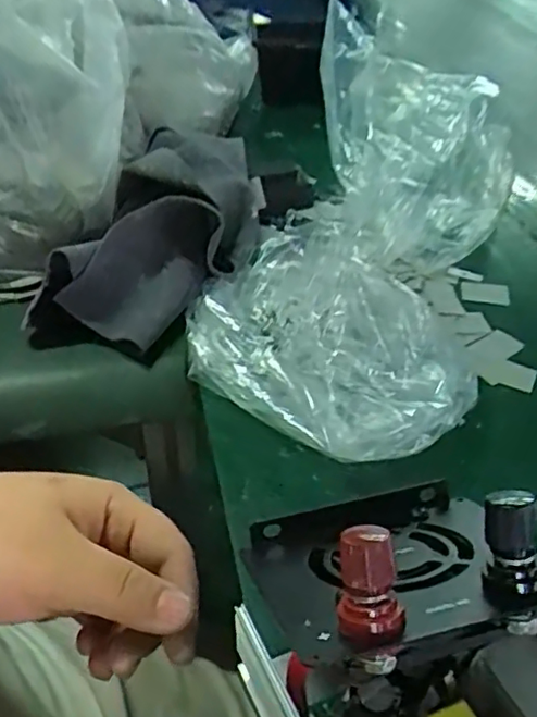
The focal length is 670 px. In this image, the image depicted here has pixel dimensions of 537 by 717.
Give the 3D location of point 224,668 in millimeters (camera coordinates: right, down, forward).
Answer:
(-35, 250, 517)

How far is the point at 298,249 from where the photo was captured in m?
0.454

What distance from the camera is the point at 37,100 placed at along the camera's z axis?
0.423 metres

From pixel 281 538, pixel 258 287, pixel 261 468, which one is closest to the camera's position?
pixel 281 538

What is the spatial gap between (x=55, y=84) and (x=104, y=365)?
0.175 meters

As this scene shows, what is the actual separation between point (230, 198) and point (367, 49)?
7.15 inches

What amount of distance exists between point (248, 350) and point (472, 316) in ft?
0.541

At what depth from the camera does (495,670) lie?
0.744ft

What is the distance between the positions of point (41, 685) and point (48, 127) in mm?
355

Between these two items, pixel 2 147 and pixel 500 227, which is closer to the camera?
pixel 2 147

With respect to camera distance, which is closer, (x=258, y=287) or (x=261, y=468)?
(x=261, y=468)

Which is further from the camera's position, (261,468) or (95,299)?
(95,299)

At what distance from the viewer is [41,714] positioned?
14.60 inches

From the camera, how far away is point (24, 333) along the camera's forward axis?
0.421 metres

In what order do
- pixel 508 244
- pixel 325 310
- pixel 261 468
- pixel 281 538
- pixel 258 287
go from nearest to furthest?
pixel 281 538 → pixel 261 468 → pixel 325 310 → pixel 258 287 → pixel 508 244

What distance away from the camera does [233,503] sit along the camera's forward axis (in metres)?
0.353

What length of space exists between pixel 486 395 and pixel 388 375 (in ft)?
0.294

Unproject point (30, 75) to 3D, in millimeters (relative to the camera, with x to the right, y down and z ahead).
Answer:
(-144, -170, 414)

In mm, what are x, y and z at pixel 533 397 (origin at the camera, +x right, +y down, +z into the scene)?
(159, 24, 414)

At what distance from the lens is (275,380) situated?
40.2 cm

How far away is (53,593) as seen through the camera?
22.7cm

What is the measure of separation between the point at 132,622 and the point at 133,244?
0.260 m

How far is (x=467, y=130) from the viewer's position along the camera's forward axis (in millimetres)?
530
